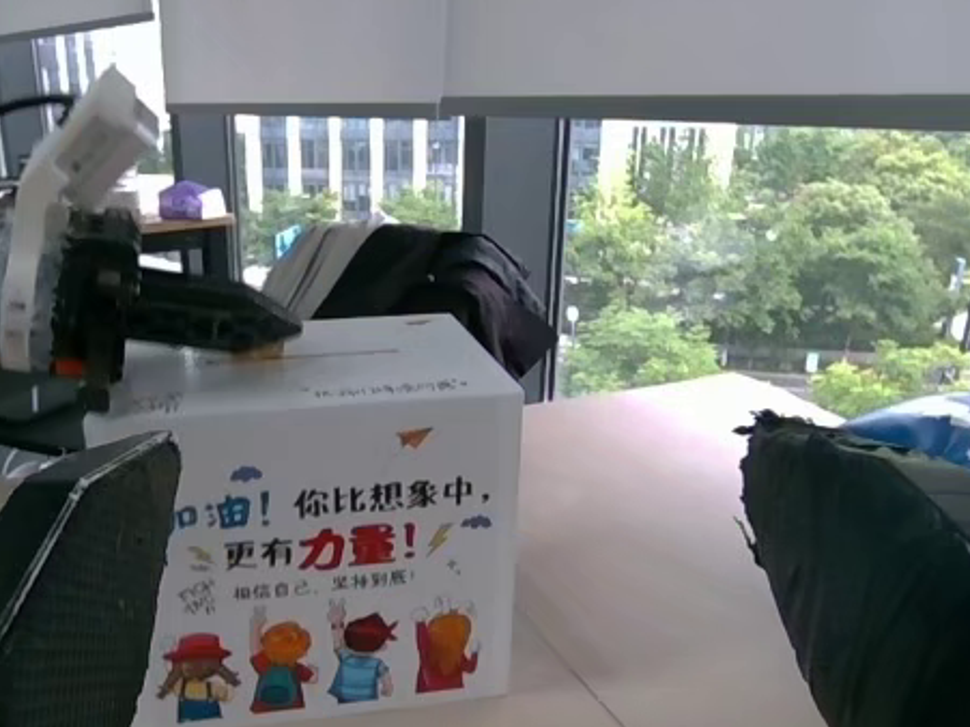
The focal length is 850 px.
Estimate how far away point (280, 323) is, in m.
0.356
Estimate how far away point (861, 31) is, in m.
0.551
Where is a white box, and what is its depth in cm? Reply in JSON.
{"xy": [347, 519], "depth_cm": 32.4}
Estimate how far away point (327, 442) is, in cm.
31.3
